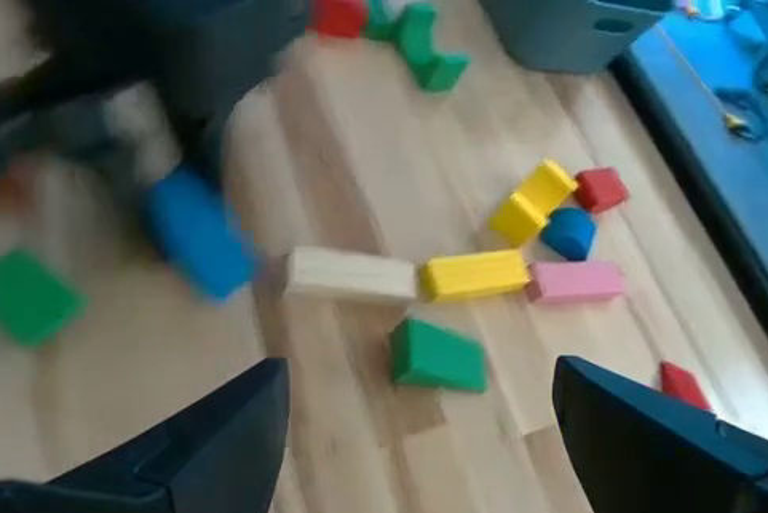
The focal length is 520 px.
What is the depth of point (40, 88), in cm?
18.8
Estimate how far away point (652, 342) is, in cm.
37.2
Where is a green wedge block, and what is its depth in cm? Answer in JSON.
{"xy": [438, 358], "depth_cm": 27.6}
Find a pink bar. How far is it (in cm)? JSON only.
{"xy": [569, 282], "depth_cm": 34.6}
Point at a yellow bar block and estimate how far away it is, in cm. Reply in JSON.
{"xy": [548, 186], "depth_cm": 37.0}
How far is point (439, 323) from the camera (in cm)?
31.0
